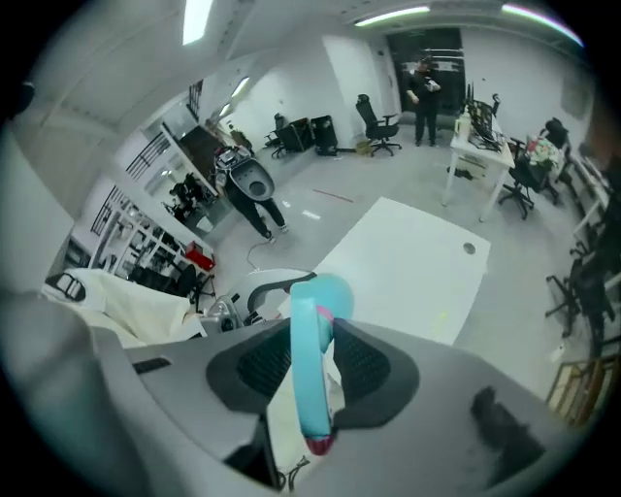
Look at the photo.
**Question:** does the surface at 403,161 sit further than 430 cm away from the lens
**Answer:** no

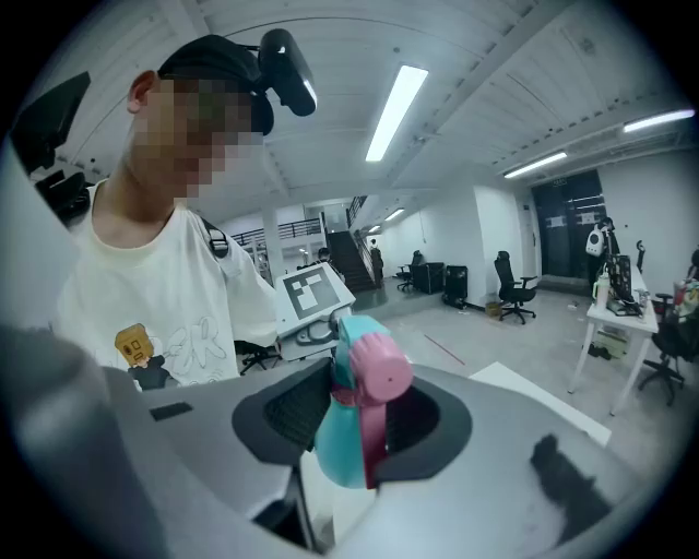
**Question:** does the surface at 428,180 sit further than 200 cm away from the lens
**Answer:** yes

